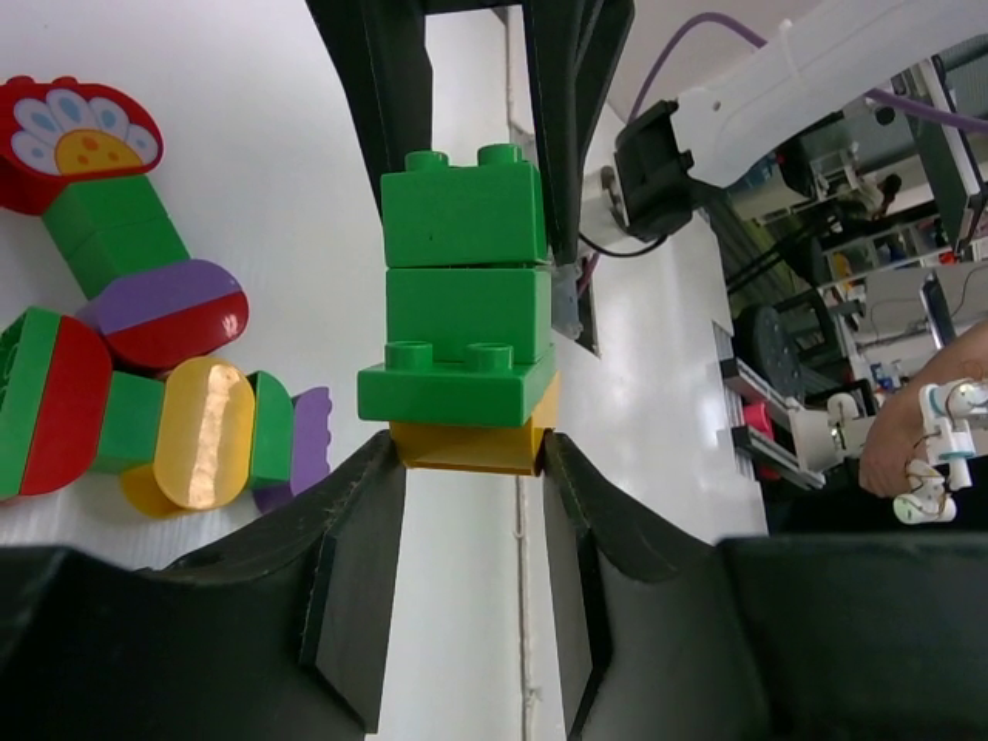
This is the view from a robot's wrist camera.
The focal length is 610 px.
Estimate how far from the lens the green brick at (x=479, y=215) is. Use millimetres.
The camera is separated from the green brick at (x=479, y=215) by 123 millimetres.
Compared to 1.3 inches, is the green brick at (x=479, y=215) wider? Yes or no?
No
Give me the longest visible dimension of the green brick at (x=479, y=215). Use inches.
The estimated length of the green brick at (x=479, y=215) is 1.3 inches.
